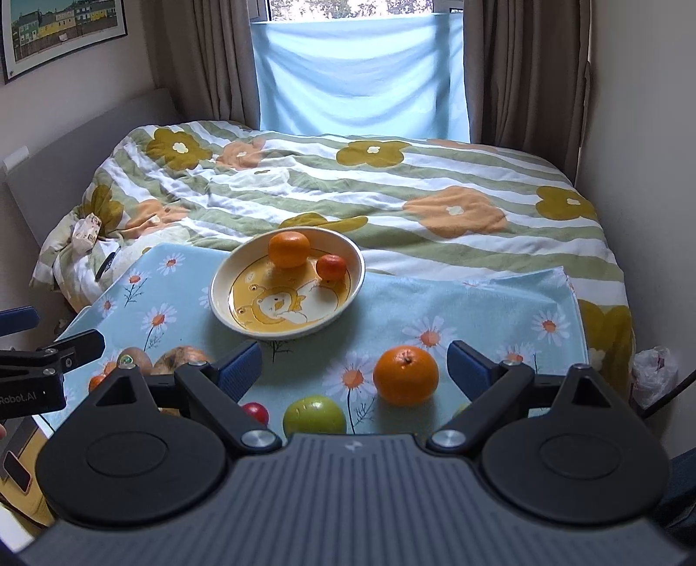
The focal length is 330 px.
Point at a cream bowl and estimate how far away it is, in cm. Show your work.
Pixel: (222, 300)
Endpoints: (209, 298), (365, 269)
Size in the image = √((365 − 209)² + (298 − 269)²) = 159 px
Actual size ≈ 19.9 cm
Depth = focal length × actual size ÷ size in the image = 330 × 19.9 ÷ 159 = 41.3 cm
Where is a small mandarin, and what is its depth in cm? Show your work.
Pixel: (331, 267)
Endpoints: (315, 268), (347, 268)
Size in the image = 347 − 315 = 32 px
Actual size ≈ 4.0 cm
Depth = focal length × actual size ÷ size in the image = 330 × 4.0 ÷ 32 = 41.2 cm
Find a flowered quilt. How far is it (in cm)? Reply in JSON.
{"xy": [391, 183], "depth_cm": 100.8}
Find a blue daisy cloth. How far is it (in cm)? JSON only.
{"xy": [478, 304], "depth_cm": 38.0}
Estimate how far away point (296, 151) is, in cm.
122.0
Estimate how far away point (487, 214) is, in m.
0.83
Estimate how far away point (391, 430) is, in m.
0.27
